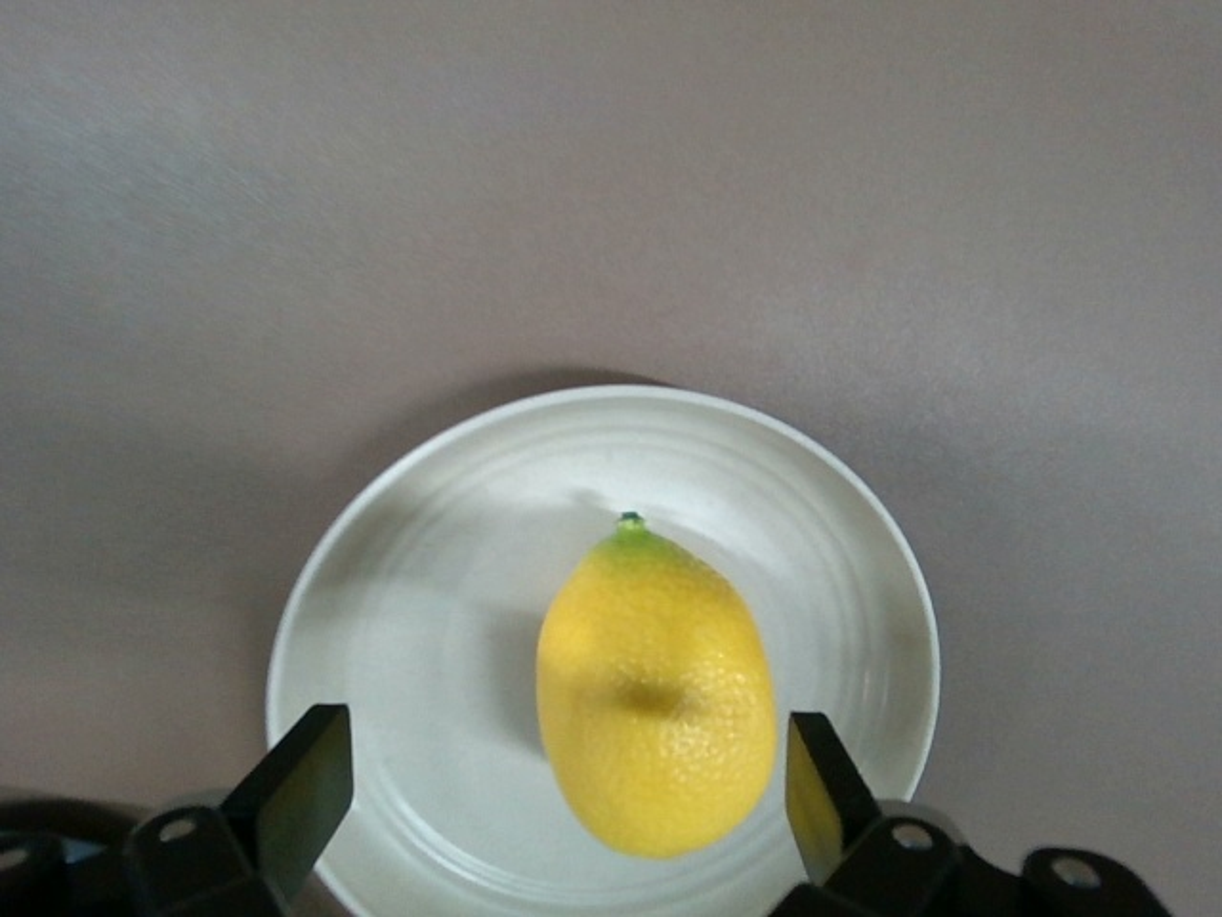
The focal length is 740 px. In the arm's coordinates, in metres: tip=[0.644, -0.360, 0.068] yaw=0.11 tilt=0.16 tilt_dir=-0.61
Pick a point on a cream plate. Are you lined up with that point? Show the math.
Cream plate: at (417, 602)
Where the gripper would land: (565, 703)
Error right in the picture ≈ -0.041 m
Error up in the picture ≈ 0.012 m
Picture right, in the arm's axes = (cos(yaw), sin(yaw)) = (cos(0.11), sin(0.11)) = (0.994, 0.110)
Picture up, in the arm's axes = (-sin(yaw), cos(yaw)) = (-0.110, 0.994)
Move = error right × picture right + error up × picture up = -0.041 × (0.994, 0.110) + 0.012 × (-0.110, 0.994) = (-0.042, 0.007) m
Goal = tip + move = (0.644, -0.360) + (-0.042, 0.007) = (0.602, -0.353) m
Length of the move = √((-0.042)² + 0.007²) = 0.043 m
Lined up (within 0.02 m)? 0.043 ≥ 0.02, so no
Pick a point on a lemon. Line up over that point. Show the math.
Lemon: at (652, 677)
Where the gripper would land: (565, 703)
Error right in the picture ≈ 0.020 m
Error up in the picture ≈ 0.009 m
Picture right, in the arm's axes = (cos(yaw), sin(yaw)) = (cos(0.11), sin(0.11)) = (0.994, 0.110)
Picture up, in the arm's axes = (-sin(yaw), cos(yaw)) = (-0.110, 0.994)
Move = error right × picture right + error up × picture up = 0.020 × (0.994, 0.110) + 0.009 × (-0.110, 0.994) = (0.019, 0.011) m
Goal = tip + move = (0.644, -0.360) + (0.019, 0.011) = (0.663, -0.349) m
Length of the move = √(0.019² + 0.011²) = 0.022 m
Lined up to begin with (within 0.02 m)? 0.022 ≥ 0.02, so no
